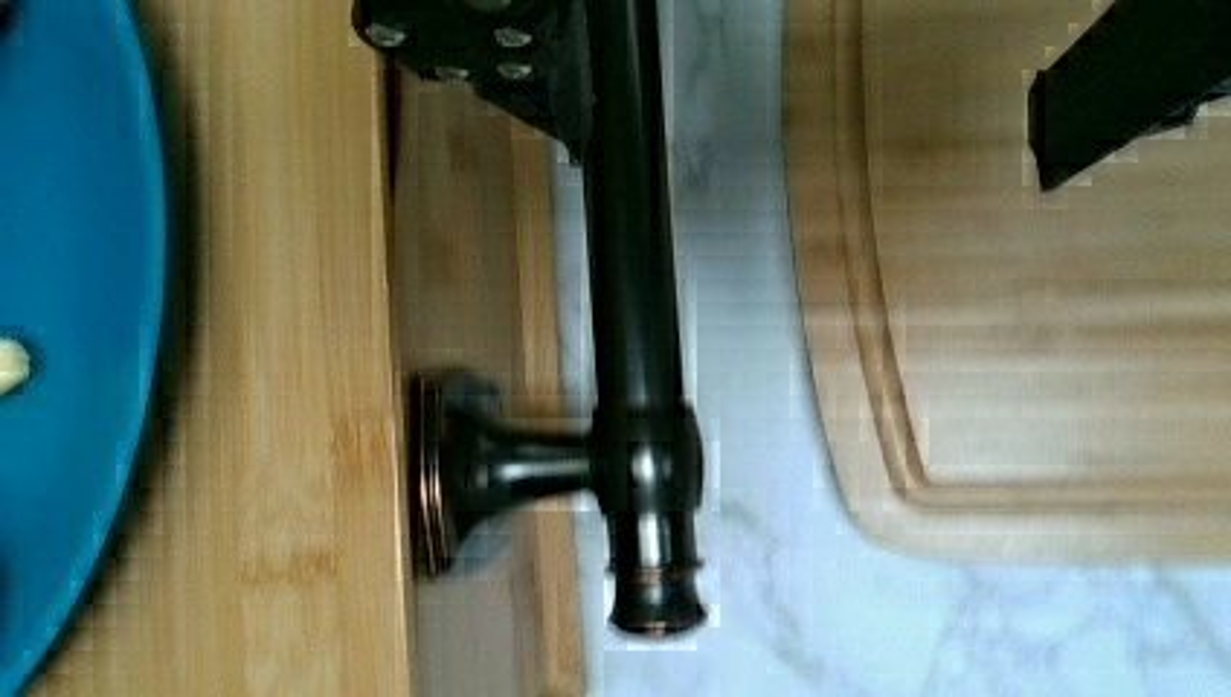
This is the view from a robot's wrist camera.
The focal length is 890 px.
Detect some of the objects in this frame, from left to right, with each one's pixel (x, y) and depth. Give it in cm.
- small cream-colored object: [15, 364], 19.0 cm
- blue plate: [82, 227], 19.1 cm
- wooden cutting board: [1003, 367], 26.4 cm

